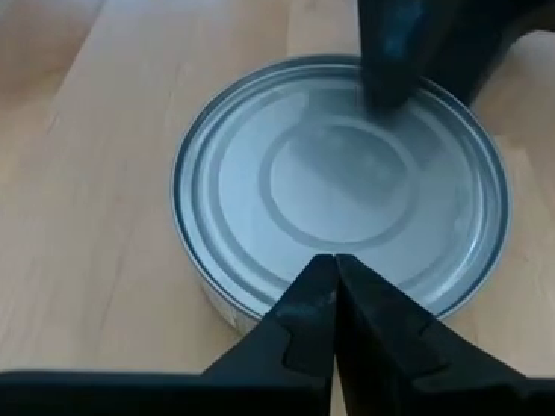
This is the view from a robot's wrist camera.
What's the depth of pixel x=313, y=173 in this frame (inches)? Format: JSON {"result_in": 5}
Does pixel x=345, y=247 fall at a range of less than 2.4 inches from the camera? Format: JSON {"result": false}
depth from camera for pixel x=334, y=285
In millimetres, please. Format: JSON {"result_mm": 88}
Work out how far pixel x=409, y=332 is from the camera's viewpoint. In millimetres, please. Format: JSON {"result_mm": 70}
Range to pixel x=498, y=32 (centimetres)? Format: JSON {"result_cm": 18}
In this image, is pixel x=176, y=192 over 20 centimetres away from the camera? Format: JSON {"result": false}
